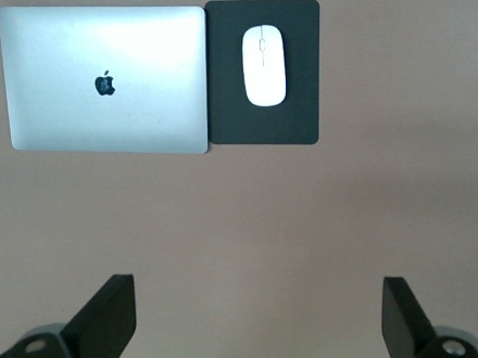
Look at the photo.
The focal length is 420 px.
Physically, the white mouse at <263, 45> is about 0.113 m in length.
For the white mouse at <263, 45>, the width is 0.057 m.
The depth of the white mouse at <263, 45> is 0.589 m.
